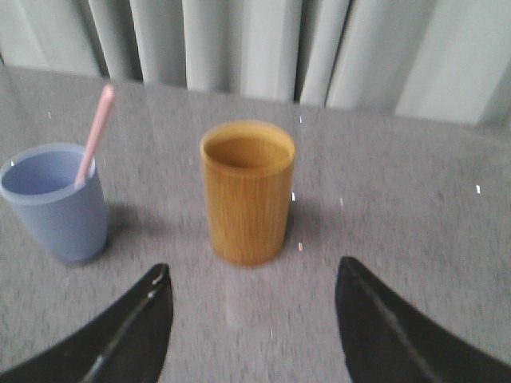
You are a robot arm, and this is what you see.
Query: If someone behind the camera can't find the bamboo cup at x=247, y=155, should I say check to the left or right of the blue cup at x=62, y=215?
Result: right
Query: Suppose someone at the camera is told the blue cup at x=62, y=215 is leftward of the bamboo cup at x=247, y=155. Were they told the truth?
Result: yes
